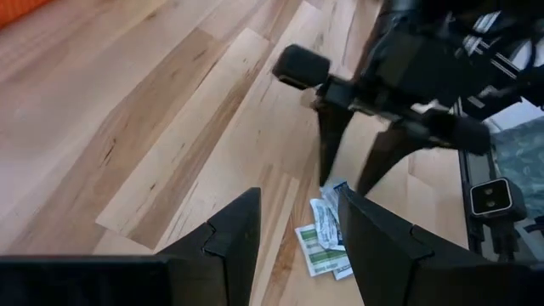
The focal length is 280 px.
For this image, determine the depth of point x=461, y=26. (Unit: cm) -> 19.6 cm
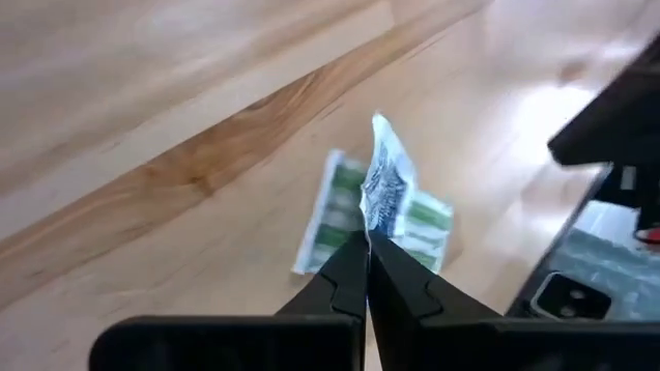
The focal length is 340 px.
For this image, determine the depth of point x=368, y=31. (Unit: cm) -> 10.8 cm
